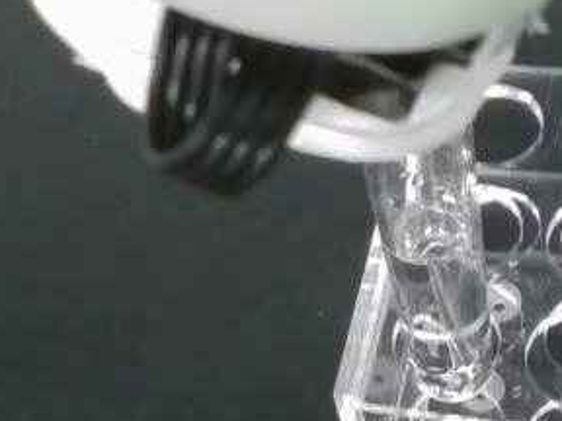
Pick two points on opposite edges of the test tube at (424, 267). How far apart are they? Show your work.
Physical size ≈ 1.7 cm
Edges: (391, 272), (482, 260)
Apparent size = √((482 − 391)² + (272 − 260)²) = 92 px
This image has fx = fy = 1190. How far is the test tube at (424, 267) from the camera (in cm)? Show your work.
Depth = focal length × physical size ÷ apparent size = 1190 × 1.7 ÷ 92 = 22.0 cm
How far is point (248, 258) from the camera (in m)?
0.323
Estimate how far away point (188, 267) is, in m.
0.325
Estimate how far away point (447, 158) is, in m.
0.182
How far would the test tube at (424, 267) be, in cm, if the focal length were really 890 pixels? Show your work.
Depth = focal length × physical size ÷ apparent size = 890 × 1.7 ÷ 92 = 16.4 cm
